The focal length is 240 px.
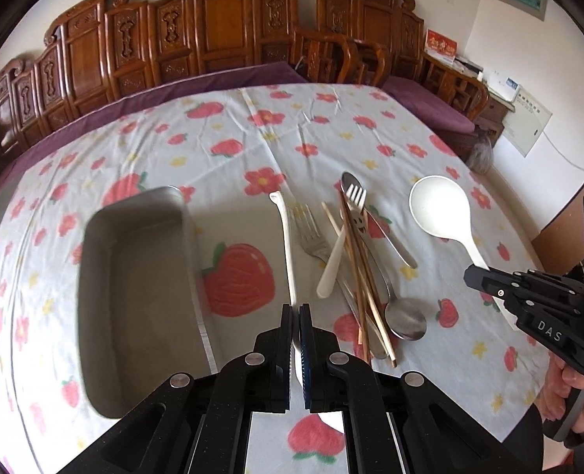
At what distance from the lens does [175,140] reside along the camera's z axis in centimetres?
35.9

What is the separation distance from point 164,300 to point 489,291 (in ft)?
0.953

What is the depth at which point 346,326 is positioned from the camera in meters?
0.209

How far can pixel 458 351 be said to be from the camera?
194mm

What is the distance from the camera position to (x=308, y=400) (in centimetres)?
6.5

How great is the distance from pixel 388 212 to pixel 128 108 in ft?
3.260

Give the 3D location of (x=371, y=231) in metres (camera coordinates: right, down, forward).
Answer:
(0.094, -0.007, 0.274)

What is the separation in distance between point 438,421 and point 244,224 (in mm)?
250

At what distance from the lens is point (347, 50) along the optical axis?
1.791 ft

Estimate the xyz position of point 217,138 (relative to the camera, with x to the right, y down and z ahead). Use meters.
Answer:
(-0.123, -0.164, 0.361)

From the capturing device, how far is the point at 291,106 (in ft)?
1.455

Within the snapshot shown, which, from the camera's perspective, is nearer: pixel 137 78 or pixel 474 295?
pixel 474 295

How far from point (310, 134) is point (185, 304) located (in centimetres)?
32.2

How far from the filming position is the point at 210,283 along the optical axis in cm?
22.4

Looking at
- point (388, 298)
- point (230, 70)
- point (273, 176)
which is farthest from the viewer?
point (230, 70)

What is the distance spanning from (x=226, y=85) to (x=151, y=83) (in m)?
0.452

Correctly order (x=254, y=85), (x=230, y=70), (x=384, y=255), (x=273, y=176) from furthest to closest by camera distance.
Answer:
(x=230, y=70) > (x=254, y=85) > (x=273, y=176) > (x=384, y=255)

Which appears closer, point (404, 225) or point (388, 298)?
point (388, 298)

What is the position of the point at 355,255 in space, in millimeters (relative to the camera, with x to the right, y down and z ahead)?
(66, 19, 244)

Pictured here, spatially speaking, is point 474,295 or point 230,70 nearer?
point 474,295

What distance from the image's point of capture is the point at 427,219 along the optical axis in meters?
0.194

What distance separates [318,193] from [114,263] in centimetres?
26.4

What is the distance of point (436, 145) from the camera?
1.400ft
